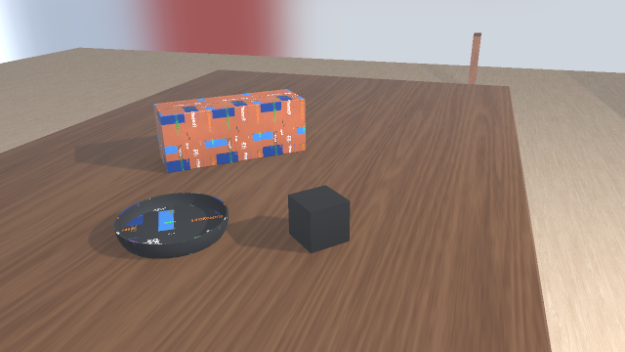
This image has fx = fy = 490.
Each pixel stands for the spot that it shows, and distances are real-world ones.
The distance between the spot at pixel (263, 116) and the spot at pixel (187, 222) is 17.0 cm.
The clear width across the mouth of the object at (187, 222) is 8.5 cm.
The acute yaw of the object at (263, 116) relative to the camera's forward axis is 66 deg.
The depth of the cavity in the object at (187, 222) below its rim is 1.1 cm.
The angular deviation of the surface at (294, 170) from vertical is 90 deg.
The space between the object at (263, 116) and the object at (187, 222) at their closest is 8.4 cm.
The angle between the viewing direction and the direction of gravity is 67 deg.
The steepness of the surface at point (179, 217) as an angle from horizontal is 0 deg.
